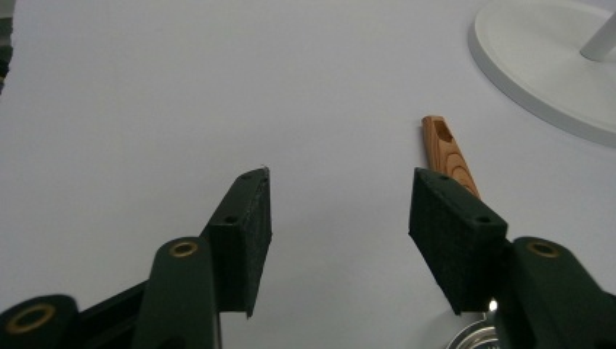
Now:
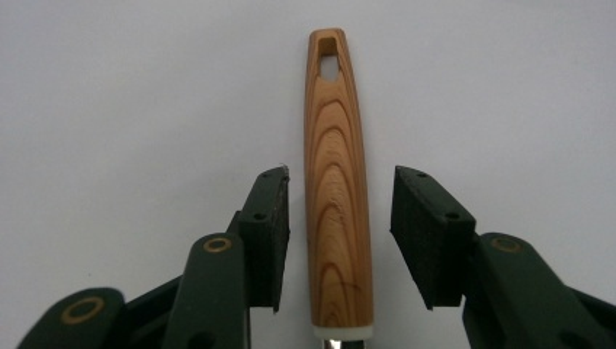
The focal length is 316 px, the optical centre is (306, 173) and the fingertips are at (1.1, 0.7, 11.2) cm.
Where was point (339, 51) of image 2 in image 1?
[447, 128]
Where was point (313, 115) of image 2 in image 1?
[442, 159]
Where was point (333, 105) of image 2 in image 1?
[454, 155]
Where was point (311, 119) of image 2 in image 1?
[441, 162]
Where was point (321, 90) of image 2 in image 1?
[445, 146]
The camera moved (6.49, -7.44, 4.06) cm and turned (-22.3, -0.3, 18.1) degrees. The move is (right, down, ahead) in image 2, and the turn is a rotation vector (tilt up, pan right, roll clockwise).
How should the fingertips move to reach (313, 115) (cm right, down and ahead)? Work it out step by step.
Same point in image 1: (442, 159)
Lens distortion: small
With the camera's turn undone = (442, 159) rotated by (22.3, 0.3, -18.1) degrees = (428, -22)
Parallax in y = -22 - 115 = -137 px
Pixels from centre = -22 - 173 = -195 px
Depth = (focal length * move down - pixels from centre * move ahead) / parallax = (316 * (-7.44) - (-195) * 4.06) / (-137) = (-2351.04 - (-791.7)) / (-137) = -1559.34 / (-137) = 11.4 cm
Right of the camera = (x - centre x) * depth / focal length = (313 - 306) * 11.4 / 316 = 0.3 cm
Down from the camera = (y - centre y) * depth / focal length = (115 - 173) * 11.4 / 316 = -2.1 cm
From the fingertips = (right, down, depth) - fingertips = (0.3, -2.1, 11.4) - (1.1, 0.7, 11.2) = (-0.8, -2.8, 0.2) cm
Between the fingers? no
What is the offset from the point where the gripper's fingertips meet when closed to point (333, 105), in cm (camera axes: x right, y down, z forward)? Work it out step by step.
Same point in image 1: (454, 155)
Lens distortion: small
With the camera's turn undone = (454, 155) rotated by (22.3, 0.3, -18.1) degrees = (441, -31)
Parallax in y = -31 - 105 = -136 px
Pixels from centre = -31 - 173 = -204 px
Depth = (focal length * move down - pixels from centre * move ahead) / parallax = (316 * (-7.44) - (-204) * 4.06) / (-136) = (-2351.04 - (-828.24)) / (-136) = -1522.8 / (-136) = 11.2 cm
Right of the camera = (x - centre x) * depth / focal length = (333 - 306) * 11.2 / 316 = 1.0 cm
Down from the camera = (y - centre y) * depth / focal length = (105 - 173) * 11.2 / 316 = -2.4 cm
From the fingertips = (right, down, depth) - fingertips = (1.0, -2.4, 11.2) - (1.1, 0.7, 11.2) = (-0.1, -3.1, 0.0) cm
Between the fingers? no
